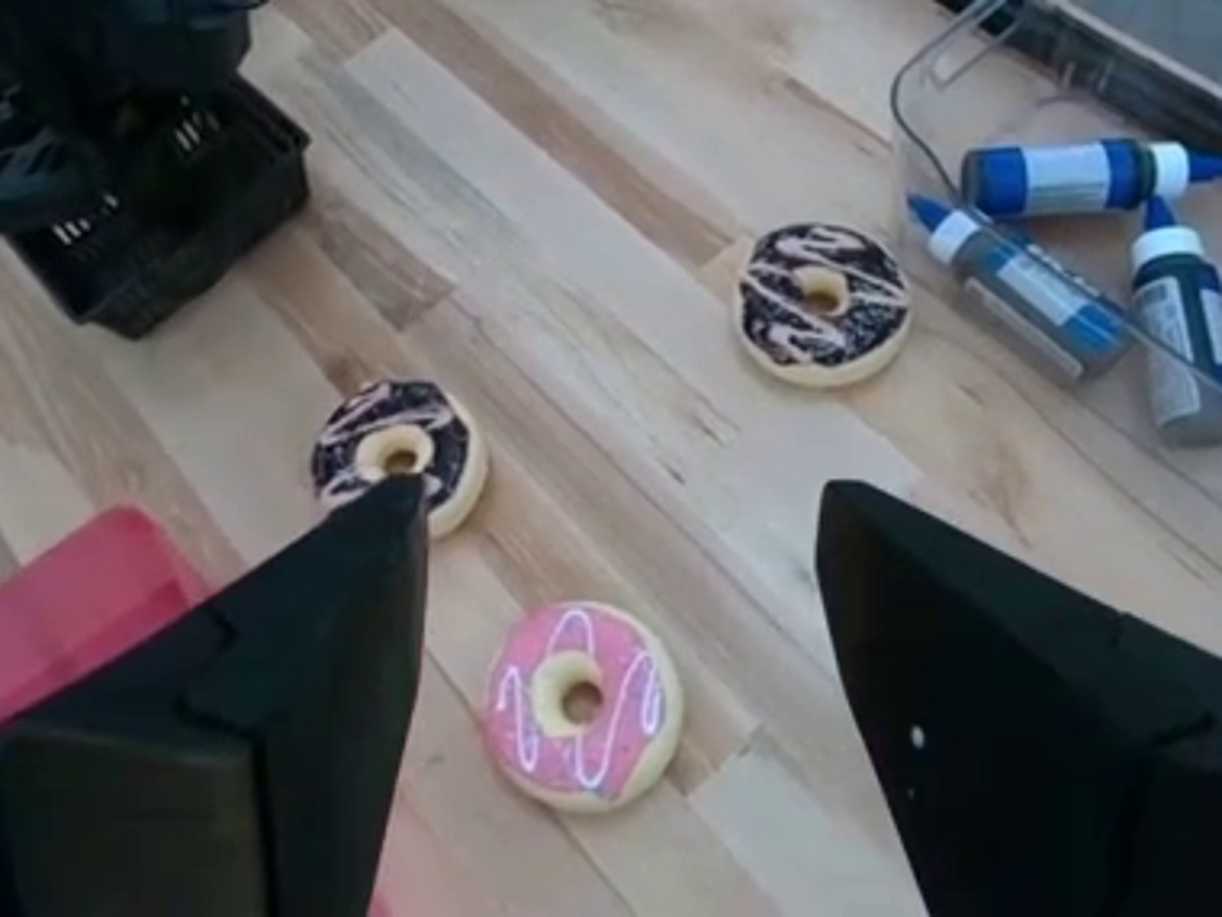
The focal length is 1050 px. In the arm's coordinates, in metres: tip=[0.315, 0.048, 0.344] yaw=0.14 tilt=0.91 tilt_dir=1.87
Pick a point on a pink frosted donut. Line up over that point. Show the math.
Pink frosted donut: at (586, 760)
Spot straight below the gripper: (729, 844)
Gap right in the picture ≈ -0.052 m
Gap up in the picture ≈ 0.028 m
Picture right, in the arm's axes = (cos(yaw), sin(yaw)) = (cos(0.14), sin(0.14)) = (0.990, 0.140)
Picture up, in the arm's axes = (-sin(yaw), cos(yaw)) = (-0.140, 0.990)
Move = gap right × picture right + gap up × picture up = -0.052 × (0.990, 0.140) + 0.028 × (-0.140, 0.990) = (-0.055, 0.020) m
Goal = tip + move = (0.315, 0.048) + (-0.055, 0.020) = (0.260, 0.068) m
Length of the move = √((-0.055)² + 0.020²) = 0.059 m
Lined up to begin with (within 0.02 m)? 0.059 ≥ 0.02, so no
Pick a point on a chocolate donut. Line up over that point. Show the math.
Chocolate donut: at (824, 304)
Spot straight below the gripper: (729, 844)
Gap right in the picture ≈ 0.066 m
Gap up in the picture ≈ 0.232 m
Picture right, in the arm's axes = (cos(yaw), sin(yaw)) = (cos(0.14), sin(0.14)) = (0.990, 0.140)
Picture up, in the arm's axes = (-sin(yaw), cos(yaw)) = (-0.140, 0.990)
Move = gap right × picture right + gap up × picture up = 0.066 × (0.990, 0.140) + 0.232 × (-0.140, 0.990) = (0.033, 0.239) m
Goal = tip + move = (0.315, 0.048) + (0.033, 0.239) = (0.348, 0.287) m
Length of the move = √(0.033² + 0.239²) = 0.241 m
Lined up to begin with (within 0.02 m)? 0.241 ≥ 0.02, so no
